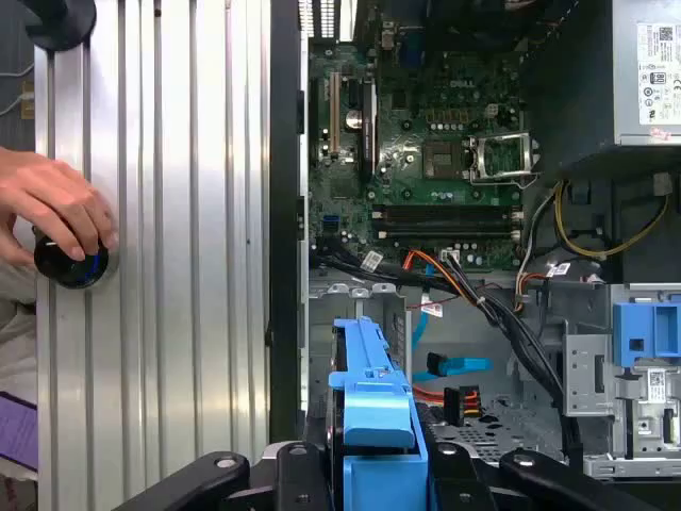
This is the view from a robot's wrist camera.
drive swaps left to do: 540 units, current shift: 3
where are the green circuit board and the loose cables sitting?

inside an open computer case

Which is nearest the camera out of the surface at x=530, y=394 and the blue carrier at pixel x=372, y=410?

The blue carrier at pixel x=372, y=410

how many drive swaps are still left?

there are 540 units left to swap.

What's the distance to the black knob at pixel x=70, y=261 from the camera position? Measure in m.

~0.413 metres

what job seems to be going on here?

it looks like a gripper is handling a blue drive carrier inside an open desktop computer.

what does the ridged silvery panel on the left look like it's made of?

metal, probably aluminum

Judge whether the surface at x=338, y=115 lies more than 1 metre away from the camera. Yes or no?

No

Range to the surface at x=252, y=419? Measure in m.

~0.473 metres

